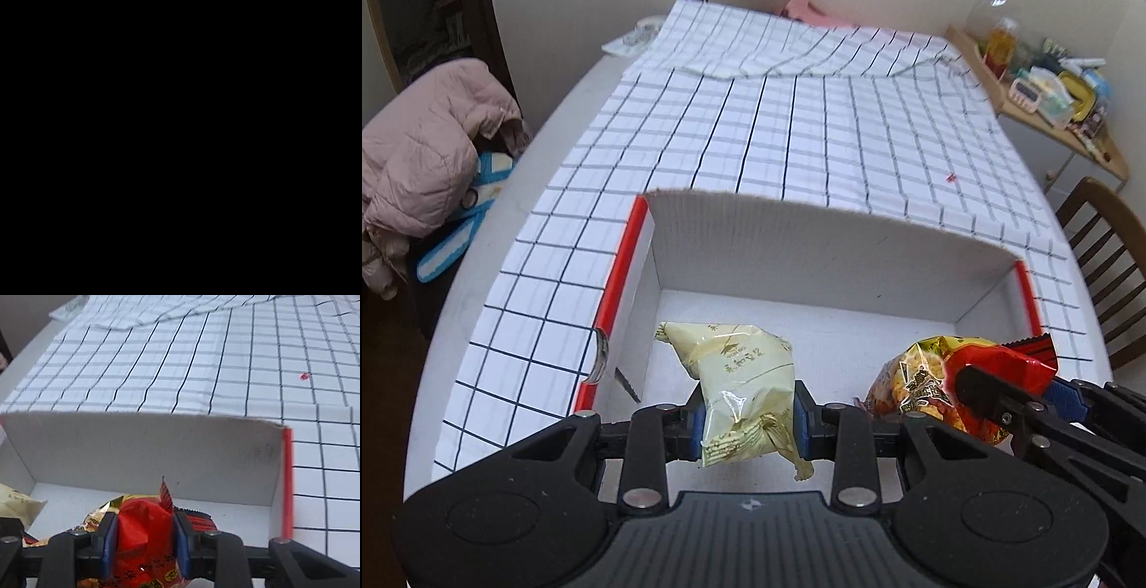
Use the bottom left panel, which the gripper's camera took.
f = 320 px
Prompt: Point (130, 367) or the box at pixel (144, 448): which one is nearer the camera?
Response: box at pixel (144, 448)

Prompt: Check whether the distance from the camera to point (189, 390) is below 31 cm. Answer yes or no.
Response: no

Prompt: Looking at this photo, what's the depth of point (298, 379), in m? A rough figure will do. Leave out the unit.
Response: 0.44

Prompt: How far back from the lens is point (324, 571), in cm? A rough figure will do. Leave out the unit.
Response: 8

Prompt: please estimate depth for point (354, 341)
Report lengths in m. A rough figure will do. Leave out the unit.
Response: 0.50

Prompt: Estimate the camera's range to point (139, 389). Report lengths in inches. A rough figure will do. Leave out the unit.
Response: 18

